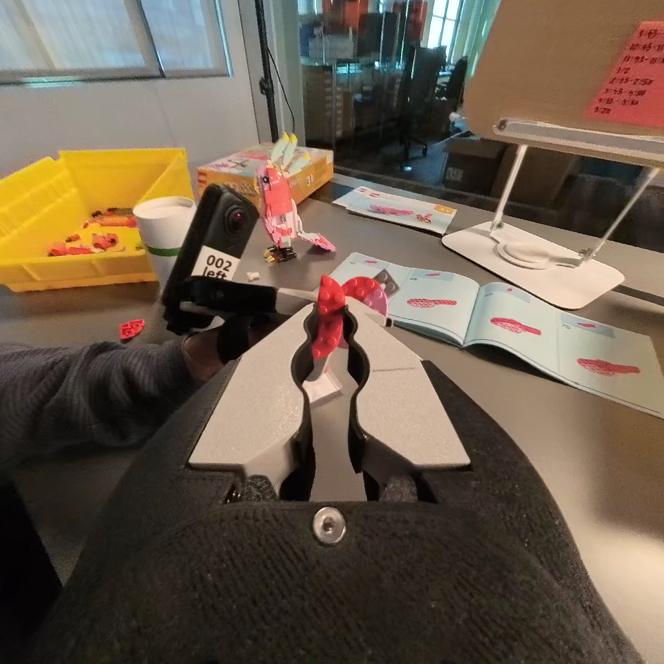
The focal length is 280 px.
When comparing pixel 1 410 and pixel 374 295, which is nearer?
pixel 374 295

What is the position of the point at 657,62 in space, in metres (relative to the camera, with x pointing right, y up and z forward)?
(0.325, 0.269, 0.278)

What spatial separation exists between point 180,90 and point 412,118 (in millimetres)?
2531

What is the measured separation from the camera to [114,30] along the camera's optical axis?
6.883ft

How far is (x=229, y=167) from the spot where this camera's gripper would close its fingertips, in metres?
0.545

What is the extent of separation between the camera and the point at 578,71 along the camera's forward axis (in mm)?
316

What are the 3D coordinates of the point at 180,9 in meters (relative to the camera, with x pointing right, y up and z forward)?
(-1.283, 2.731, 2.362)

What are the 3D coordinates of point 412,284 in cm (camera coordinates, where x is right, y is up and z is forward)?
(11.1, 6.6, 38.5)

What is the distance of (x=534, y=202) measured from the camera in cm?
237.2

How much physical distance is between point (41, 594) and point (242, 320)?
8.44 inches

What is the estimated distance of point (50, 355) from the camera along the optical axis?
22.1 centimetres

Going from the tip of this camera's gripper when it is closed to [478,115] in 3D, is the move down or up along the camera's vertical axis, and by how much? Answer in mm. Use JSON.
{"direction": "up", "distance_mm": 290}

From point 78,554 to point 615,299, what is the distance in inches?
23.84

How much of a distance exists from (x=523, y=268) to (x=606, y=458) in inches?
11.13

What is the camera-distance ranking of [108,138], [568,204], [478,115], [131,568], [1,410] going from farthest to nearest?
[568,204]
[108,138]
[478,115]
[1,410]
[131,568]

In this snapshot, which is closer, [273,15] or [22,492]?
[22,492]

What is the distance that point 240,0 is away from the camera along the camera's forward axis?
258.0 centimetres

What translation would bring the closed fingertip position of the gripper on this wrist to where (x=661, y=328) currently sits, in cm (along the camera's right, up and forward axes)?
(39.5, -0.9, 18.1)

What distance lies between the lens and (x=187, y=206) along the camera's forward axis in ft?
1.076

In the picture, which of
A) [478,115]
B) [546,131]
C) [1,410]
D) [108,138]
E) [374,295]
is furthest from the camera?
[108,138]

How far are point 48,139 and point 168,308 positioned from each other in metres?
2.947

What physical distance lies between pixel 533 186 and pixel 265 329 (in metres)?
2.967

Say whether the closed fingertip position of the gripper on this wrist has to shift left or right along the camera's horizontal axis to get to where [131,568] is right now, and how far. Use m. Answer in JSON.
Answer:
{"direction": "left", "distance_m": 0.032}

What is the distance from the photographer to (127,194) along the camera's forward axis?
542 mm

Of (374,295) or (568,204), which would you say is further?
(568,204)

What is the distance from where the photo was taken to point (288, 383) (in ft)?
0.283

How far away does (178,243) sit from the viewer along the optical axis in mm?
307
